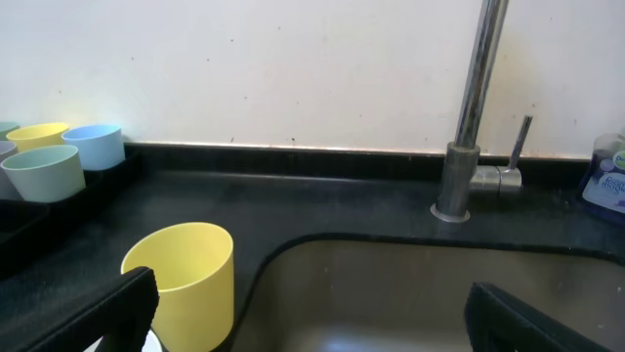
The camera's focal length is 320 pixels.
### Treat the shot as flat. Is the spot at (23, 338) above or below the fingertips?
below

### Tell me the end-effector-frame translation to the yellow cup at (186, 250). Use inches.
left 4.2in, down 4.0in, forward 5.2in

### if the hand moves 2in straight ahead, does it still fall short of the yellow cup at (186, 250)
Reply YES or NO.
YES

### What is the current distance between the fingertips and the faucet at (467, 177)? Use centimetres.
33.1cm

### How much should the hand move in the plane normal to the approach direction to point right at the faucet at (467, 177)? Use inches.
right 7.0in, down 3.9in

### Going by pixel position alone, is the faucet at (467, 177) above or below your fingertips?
above

